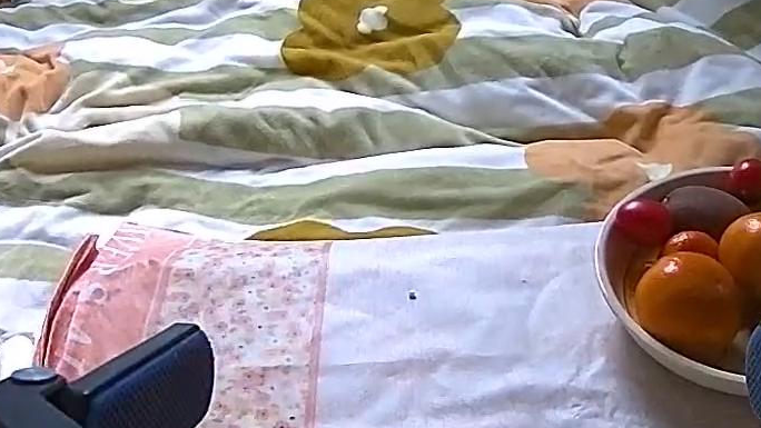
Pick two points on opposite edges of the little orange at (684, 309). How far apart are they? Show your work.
True size ≈ 5.4 cm
Opposite edges: (663, 342), (718, 261)
Size in pixels = sqrt((718 - 663)^2 + (342 - 261)^2) = 98 px
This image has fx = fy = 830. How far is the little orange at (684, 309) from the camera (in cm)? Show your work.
Distance = focal length * true size / size in pixels = 830 * 5.4 / 98 = 45.7 cm
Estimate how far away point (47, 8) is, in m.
1.338
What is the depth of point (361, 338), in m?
0.486
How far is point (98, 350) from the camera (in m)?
0.469
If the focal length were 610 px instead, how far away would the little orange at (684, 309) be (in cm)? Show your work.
Distance = focal length * true size / size in pixels = 610 * 5.4 / 98 = 33.6 cm
